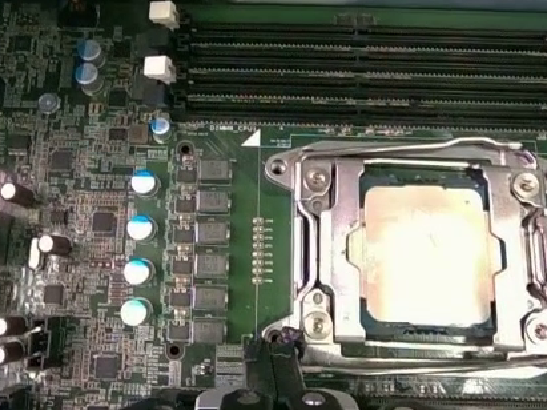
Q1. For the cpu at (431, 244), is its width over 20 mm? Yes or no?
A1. yes

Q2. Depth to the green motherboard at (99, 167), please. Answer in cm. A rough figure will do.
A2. 18 cm

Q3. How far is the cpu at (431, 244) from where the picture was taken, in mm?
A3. 169 mm

